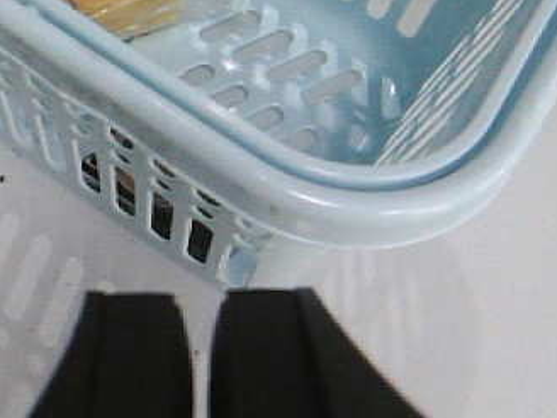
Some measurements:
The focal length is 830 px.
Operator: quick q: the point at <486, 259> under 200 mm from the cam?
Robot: Nope
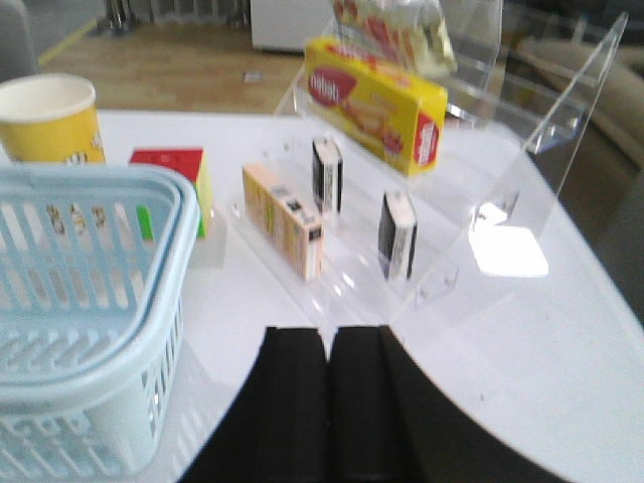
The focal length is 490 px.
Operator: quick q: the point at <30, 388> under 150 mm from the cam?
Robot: Nope
